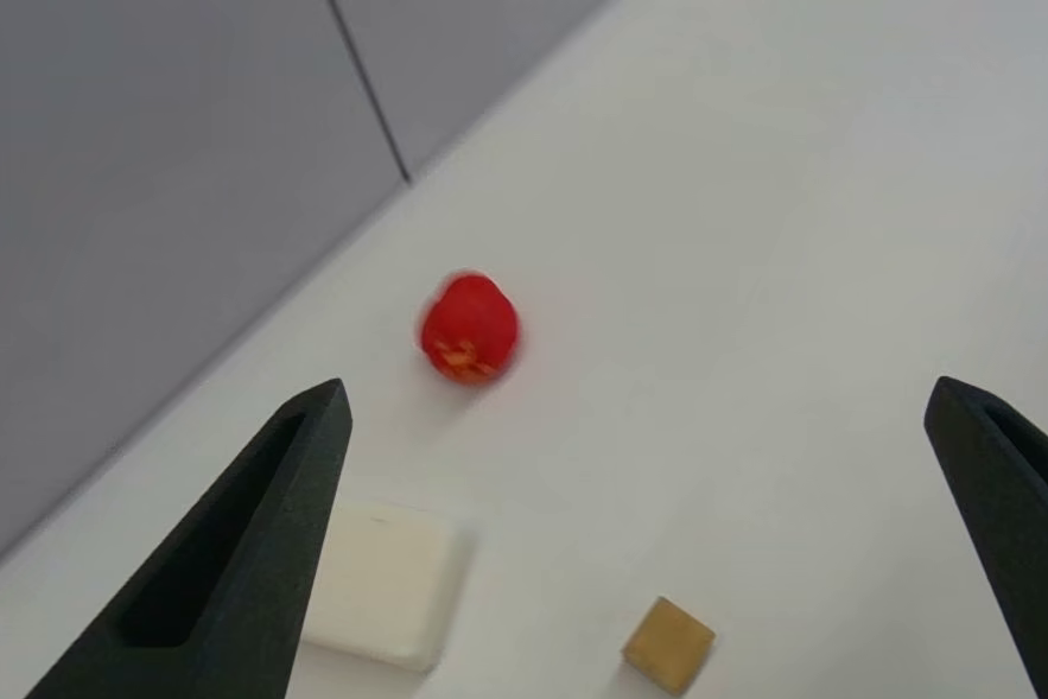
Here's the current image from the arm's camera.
[request] For a viewer looking at a mirror reflection of this photo, which item sits on the right-hand side, the small wooden cube seen at [666, 650] or the white block seen at [397, 553]?
[reply] the white block
[request] If the small wooden cube seen at [666, 650] is to end up where the white block seen at [397, 553] is now, must it go left or right in the camera view?
[reply] left
